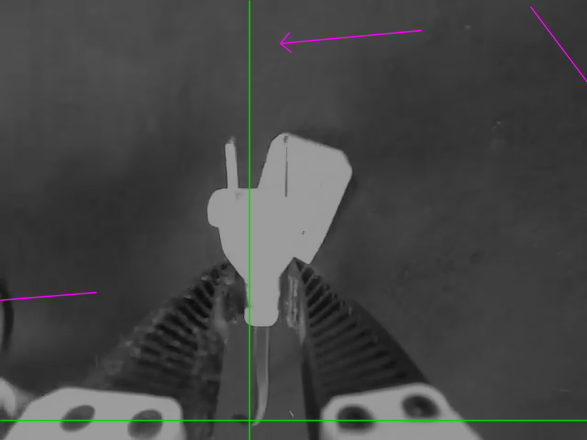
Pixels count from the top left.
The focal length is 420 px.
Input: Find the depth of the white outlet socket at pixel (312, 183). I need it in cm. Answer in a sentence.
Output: Relative to the camera, the white outlet socket at pixel (312, 183) sits at a depth of 15.9 centimeters.
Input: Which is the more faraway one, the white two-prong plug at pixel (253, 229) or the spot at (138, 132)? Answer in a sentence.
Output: Of the white two-prong plug at pixel (253, 229) and the spot at (138, 132), the one with the larger depth is the spot at (138, 132).
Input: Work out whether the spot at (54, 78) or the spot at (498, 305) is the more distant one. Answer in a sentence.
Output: Depth comparison of the spot at (54, 78) and the spot at (498, 305): the farther is the spot at (498, 305).
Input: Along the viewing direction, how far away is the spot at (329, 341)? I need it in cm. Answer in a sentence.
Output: Looking through the camera, the spot at (329, 341) is about 9.5 centimeters away.
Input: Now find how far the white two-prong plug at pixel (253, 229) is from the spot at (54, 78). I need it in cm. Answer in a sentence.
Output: Measured in 3D, the distance from the spot at (54, 78) to the white two-prong plug at pixel (253, 229) is 9.8 centimeters.
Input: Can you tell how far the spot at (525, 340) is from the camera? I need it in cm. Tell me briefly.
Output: The depth of the spot at (525, 340) is 21.0 centimeters.
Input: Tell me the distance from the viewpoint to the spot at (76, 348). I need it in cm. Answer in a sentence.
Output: The distance between the lens and the spot at (76, 348) is 22.6 centimeters.
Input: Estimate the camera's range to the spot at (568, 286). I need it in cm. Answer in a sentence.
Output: The distance from the camera to the spot at (568, 286) is 19.3 centimeters.
